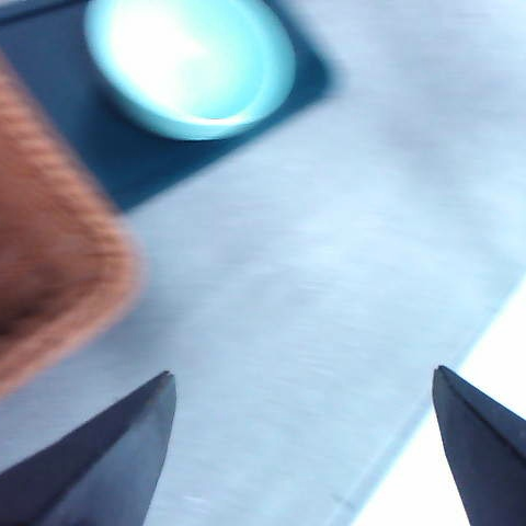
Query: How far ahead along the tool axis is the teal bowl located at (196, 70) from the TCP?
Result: Roughly 30.7 centimetres ahead of the tips.
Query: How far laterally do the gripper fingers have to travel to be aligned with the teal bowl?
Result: Approximately 8.5 centimetres to the left.
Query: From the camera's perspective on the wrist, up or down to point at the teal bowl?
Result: Up in the wrist-cam view.
